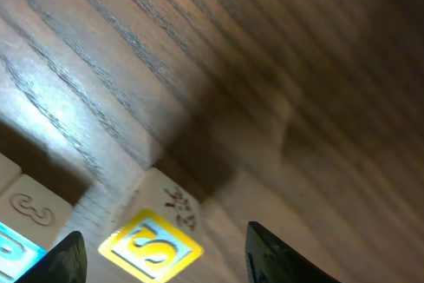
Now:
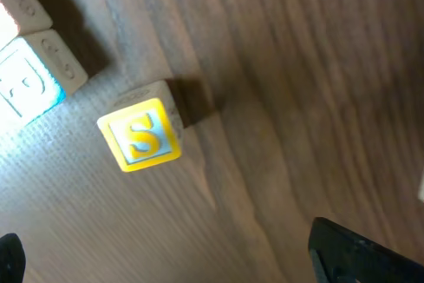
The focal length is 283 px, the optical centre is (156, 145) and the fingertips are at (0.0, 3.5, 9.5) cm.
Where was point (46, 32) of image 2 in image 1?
[14, 185]
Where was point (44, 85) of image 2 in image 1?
[22, 246]
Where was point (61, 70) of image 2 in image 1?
[37, 220]
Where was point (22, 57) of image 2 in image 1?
out of view
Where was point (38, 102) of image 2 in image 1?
[21, 262]
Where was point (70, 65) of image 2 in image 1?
[47, 207]
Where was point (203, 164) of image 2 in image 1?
[221, 256]
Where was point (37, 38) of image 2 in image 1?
[4, 200]
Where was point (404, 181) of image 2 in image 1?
out of view
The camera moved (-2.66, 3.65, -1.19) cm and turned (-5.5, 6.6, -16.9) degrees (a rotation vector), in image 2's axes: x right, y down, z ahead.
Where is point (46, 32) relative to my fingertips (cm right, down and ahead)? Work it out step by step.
Match in image 1: (14, 185)
Lens distortion: small
Without the rotation = (14, 185) rotated by (5.5, -6.6, 16.9) degrees = (-31, 109)
Disparity in x = -31 - 46 = -77 px
Pixels from centre = -31 - 156 = -187 px
Depth = (focal length * move right - pixels from centre * move ahead) / disparity = (283 * (-2.66) - (-187) * (-1.19)) / (-77) = (-752.78 - 222.53) / (-77) = -975.31 / (-77) = 12.7 cm
Right of the camera = (x - centre x) * depth / focal length = (46 - 156) * 12.7 / 283 = -4.9 cm
Down from the camera = (y - centre y) * depth / focal length = (32 - 145) * 12.7 / 283 = -5.1 cm
From the fingertips = (right, down, depth) - fingertips = (-4.9, -5.1, 12.7) - (0.0, 3.5, 9.5) = (-4.9, -8.6, 3.2) cm
Would the fingertips close on that exact spot? no
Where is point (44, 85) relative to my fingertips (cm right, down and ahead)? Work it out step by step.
Match in image 1: (22, 246)
Lens distortion: small
Without the rotation = (22, 246) rotated by (5.5, -6.6, 16.9) degrees = (-38, 173)
Disparity in y = 173 - 85 = 88 px
Pixels from centre = 173 - 145 = 28 px
Depth = (focal length * move down - pixels from centre * move ahead) / disparity = (283 * 3.65 - 28 * (-1.19)) / 88 = (1032.95 - (-33.32)) / 88 = 1066.27 / 88 = 12.1 cm
Right of the camera = (x - centre x) * depth / focal length = (44 - 156) * 12.1 / 283 = -4.8 cm
Down from the camera = (y - centre y) * depth / focal length = (85 - 145) * 12.1 / 283 = -2.6 cm
From the fingertips = (right, down, depth) - fingertips = (-4.8, -2.6, 12.1) - (0.0, 3.5, 9.5) = (-4.8, -6.1, 2.6) cm
Would the fingertips close on that exact spot? no
